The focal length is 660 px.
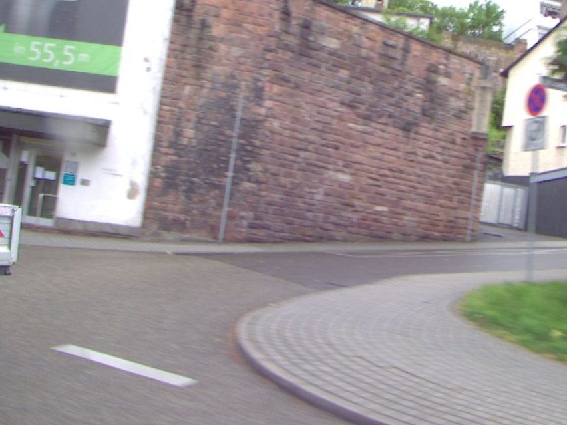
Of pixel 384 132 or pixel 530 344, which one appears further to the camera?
pixel 384 132

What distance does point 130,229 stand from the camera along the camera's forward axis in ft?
60.8

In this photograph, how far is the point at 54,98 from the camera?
19.1 metres

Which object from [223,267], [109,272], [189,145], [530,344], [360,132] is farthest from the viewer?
[360,132]

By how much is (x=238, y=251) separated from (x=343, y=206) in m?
4.27

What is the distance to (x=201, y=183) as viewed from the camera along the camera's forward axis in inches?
717

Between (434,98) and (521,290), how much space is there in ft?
39.9

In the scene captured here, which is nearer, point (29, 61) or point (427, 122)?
point (29, 61)

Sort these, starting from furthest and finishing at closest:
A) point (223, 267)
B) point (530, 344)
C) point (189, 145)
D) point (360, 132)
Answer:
point (360, 132) > point (189, 145) > point (223, 267) > point (530, 344)

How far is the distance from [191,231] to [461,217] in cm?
949

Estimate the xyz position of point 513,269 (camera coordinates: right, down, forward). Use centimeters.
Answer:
(550, 129, 1527)

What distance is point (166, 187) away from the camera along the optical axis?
1811 centimetres

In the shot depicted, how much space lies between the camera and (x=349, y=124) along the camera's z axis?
64.6 feet

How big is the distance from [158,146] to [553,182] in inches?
846

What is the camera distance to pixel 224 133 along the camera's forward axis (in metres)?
18.3

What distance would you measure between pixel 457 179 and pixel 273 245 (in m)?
7.29

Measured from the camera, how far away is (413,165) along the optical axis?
21.0m

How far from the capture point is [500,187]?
34657 millimetres

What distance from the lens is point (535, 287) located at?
11.1m

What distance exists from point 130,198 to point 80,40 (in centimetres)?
454

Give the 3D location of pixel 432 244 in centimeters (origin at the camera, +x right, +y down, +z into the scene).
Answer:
(489, 101, 2115)

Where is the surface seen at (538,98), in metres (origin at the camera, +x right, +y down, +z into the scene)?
(4.65, -2.00, 11.69)
